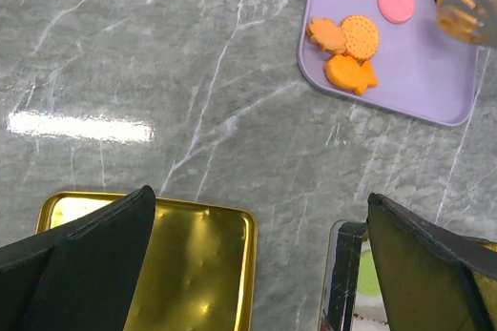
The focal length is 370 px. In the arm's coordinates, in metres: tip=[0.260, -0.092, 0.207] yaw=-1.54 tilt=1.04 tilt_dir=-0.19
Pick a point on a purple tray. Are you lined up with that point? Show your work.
Purple tray: pixel (424, 71)
Going straight down, the gripper lands at: (192, 198)
Offset right in the picture ≈ 0.255 m
Offset up in the picture ≈ 0.146 m
Picture right, in the arm's axes = (cos(yaw), sin(yaw)) = (cos(-1.54), sin(-1.54)) = (0.031, -1.000)
Picture up, in the arm's axes = (-sin(yaw), cos(yaw)) = (1.000, 0.031)
Move = offset right × picture right + offset up × picture up = 0.255 × (0.031, -1.000) + 0.146 × (1.000, 0.031) = (0.154, -0.250) m
New position = tip + move = (0.260, -0.092) + (0.154, -0.250) = (0.414, -0.342) m
Distance to move = √(0.154² + (-0.250)²) = 0.294 m
Lined up (within 0.02 m)? 0.294 ≥ 0.02, so no
